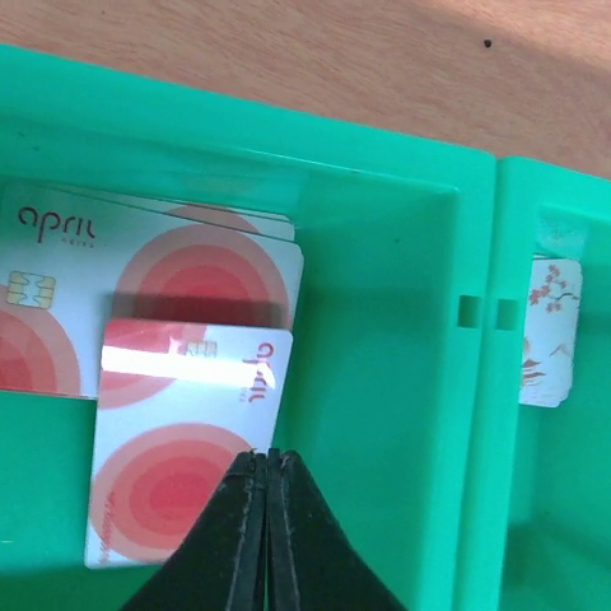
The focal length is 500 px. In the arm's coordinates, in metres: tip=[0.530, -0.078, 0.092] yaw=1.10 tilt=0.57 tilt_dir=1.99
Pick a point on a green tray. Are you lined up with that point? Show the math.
Green tray: at (416, 232)
Going straight down, the gripper lands at: (198, 412)
Offset right in the image: about 0.041 m
Offset up in the image: about 0.050 m
Image right, in the arm's axes = (cos(yaw), sin(yaw)) = (cos(1.10), sin(1.10)) = (0.454, 0.891)
Image up, in the arm's axes = (-sin(yaw), cos(yaw)) = (-0.891, 0.454)
Move = offset right * image right + offset up * image up = 0.041 * (0.454, 0.891) + 0.050 * (-0.891, 0.454) = (-0.026, 0.059) m
Target = tip + move = (0.530, -0.078) + (-0.026, 0.059) = (0.504, -0.019) m
Length of the move = sqrt((-0.026)^2 + 0.059^2) = 0.064 m
Lined up (within 0.02 m)? 0.064 >= 0.02, so no
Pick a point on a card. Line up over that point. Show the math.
Card: at (190, 393)
Going straight down, the gripper lands at: (198, 412)
Offset right in the image: about -0.003 m
Offset up in the image: about 0.005 m
Image right, in the arm's axes = (cos(yaw), sin(yaw)) = (cos(1.10), sin(1.10)) = (0.454, 0.891)
Image up, in the arm's axes = (-sin(yaw), cos(yaw)) = (-0.891, 0.454)
Move = offset right * image right + offset up * image up = -0.003 * (0.454, 0.891) + 0.005 * (-0.891, 0.454) = (-0.006, 0.000) m
Target = tip + move = (0.530, -0.078) + (-0.006, 0.000) = (0.524, -0.078) m
Length of the move = sqrt((-0.006)^2 + 0.000^2) = 0.006 m
Lined up to begin with (within 0.02 m)? 0.006 < 0.02, so yes
